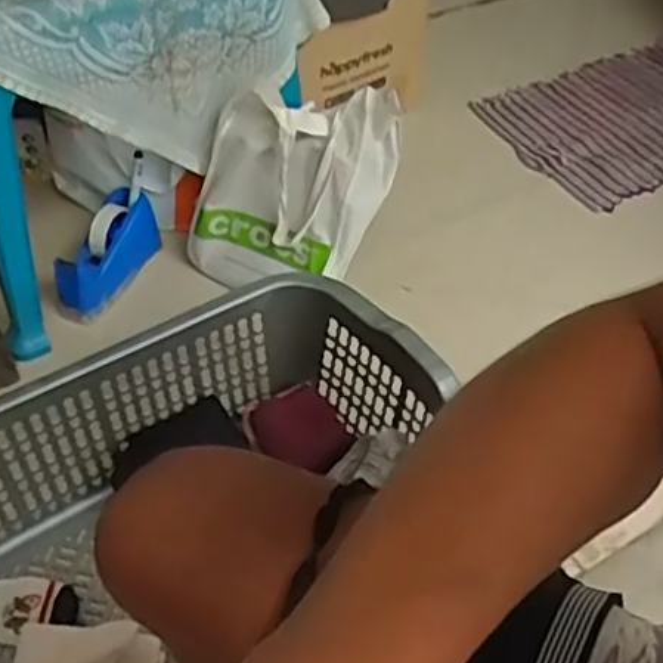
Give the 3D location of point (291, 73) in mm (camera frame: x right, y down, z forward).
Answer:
(-54, -347, 1107)

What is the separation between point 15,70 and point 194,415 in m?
0.442

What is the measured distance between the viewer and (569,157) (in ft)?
4.767

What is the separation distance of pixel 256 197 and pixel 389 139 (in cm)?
20.5

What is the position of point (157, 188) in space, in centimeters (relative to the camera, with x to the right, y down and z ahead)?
(-26.1, -21.4, 124.1)

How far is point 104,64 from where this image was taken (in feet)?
3.198

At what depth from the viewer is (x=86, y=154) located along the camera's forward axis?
1.224 m

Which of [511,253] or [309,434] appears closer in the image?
[309,434]

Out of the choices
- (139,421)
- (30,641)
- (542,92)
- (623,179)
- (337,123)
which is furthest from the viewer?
(542,92)

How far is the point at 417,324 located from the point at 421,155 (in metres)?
0.298

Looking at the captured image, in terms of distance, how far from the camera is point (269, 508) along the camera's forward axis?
1.509 feet

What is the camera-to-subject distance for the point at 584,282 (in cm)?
137.2

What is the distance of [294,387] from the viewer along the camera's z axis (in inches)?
41.43

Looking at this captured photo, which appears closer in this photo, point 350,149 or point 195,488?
point 195,488

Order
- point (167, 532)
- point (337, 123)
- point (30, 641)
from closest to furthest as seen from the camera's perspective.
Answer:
1. point (167, 532)
2. point (30, 641)
3. point (337, 123)

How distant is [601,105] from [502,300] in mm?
431

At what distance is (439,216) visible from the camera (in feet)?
4.682

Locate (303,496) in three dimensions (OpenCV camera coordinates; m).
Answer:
(-0.016, 0.095, 0.480)

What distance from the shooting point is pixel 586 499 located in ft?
1.020

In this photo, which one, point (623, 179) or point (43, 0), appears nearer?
point (43, 0)

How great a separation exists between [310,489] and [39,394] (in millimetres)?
491

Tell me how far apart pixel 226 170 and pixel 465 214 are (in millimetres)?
470

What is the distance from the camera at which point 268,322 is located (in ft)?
3.301
